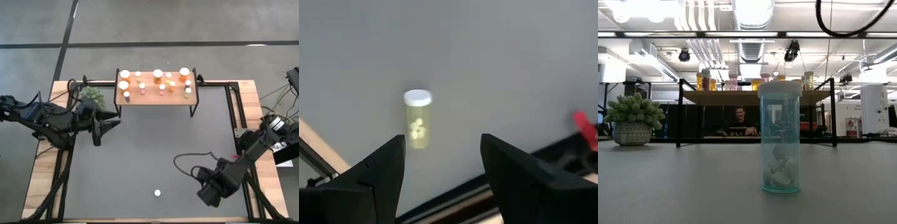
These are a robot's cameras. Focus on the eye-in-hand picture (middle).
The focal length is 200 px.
how far is the yellow-green bottle at x=418, y=124 off the gripper centerline, left or right?
A. right: 0.8 inches
B. left: 0.8 inches
Answer: B
if the hand moves 2 inches straight ahead, does it still fall short of the red clip at x=585, y=127
A. No
B. Yes
Answer: B
Is the gripper to the left of the red clip at x=585, y=127 in the image?
A. Yes
B. No
Answer: A
